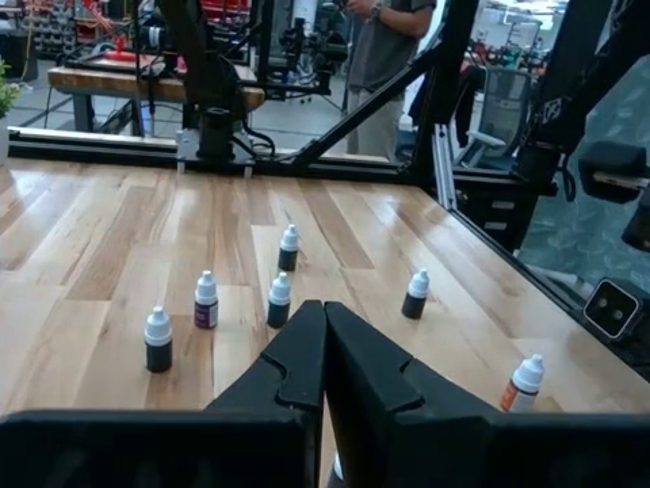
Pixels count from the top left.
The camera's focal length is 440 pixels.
Where along the depth axis is the spot at [115, 155], counting from the camera?
Around 669 millimeters.
Work out how far the spot at [362, 258] is from the camera's viewpoint.
Around 516 millimeters.
how far away is the spot at [222, 267] from the camera in this shot
Around 447 millimeters.
